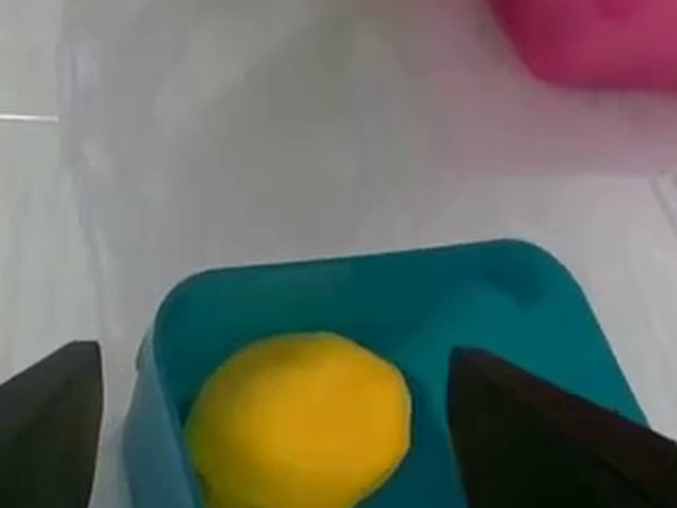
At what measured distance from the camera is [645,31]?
1.190ft

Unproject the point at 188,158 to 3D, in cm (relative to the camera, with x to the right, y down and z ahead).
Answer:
(-5.5, -3.5, 27.0)

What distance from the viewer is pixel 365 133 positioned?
1.044ft

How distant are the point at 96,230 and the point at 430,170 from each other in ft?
0.48

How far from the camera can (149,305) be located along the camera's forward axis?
0.23 metres

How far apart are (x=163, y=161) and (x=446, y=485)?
145 millimetres

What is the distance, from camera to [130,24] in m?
0.29

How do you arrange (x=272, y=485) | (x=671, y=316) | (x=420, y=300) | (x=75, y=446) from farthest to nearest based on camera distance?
(x=671, y=316) → (x=420, y=300) → (x=272, y=485) → (x=75, y=446)

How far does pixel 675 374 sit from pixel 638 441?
0.881 feet

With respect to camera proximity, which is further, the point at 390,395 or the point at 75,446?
the point at 390,395

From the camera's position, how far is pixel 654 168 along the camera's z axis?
0.40 m

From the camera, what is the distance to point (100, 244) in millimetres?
236

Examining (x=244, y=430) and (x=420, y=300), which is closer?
(x=244, y=430)

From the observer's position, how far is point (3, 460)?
0.06m

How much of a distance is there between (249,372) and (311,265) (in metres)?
0.03

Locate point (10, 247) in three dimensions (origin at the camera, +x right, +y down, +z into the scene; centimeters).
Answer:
(-10.3, -0.2, 22.1)

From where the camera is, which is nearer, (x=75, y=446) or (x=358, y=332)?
(x=75, y=446)

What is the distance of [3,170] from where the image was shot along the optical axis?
0.23 m

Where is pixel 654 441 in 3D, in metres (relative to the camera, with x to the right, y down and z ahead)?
(0.032, 0.019, 0.084)

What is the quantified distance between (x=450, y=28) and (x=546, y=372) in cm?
21.0

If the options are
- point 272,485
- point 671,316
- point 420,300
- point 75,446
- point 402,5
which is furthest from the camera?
point 402,5

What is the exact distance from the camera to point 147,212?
0.823ft
